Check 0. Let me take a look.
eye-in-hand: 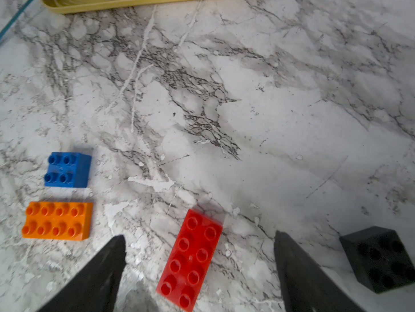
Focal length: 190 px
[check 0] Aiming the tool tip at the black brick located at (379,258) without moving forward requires 5 inches right and 2 inches down.
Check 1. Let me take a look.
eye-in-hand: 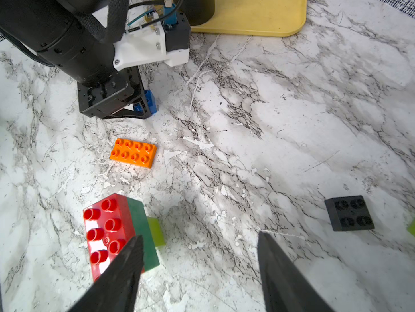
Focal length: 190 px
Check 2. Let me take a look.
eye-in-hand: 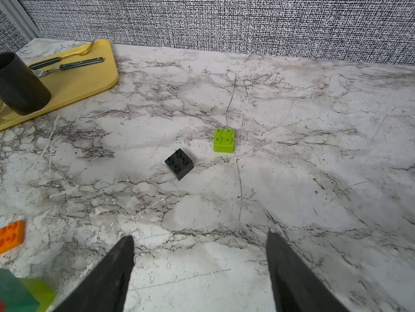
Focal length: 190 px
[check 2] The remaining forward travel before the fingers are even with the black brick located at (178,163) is 7 inches.
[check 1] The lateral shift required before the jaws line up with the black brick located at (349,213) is 6 inches right.
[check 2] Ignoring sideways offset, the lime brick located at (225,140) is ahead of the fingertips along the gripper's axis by 8 inches.
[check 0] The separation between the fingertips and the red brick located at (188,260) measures 3 inches.
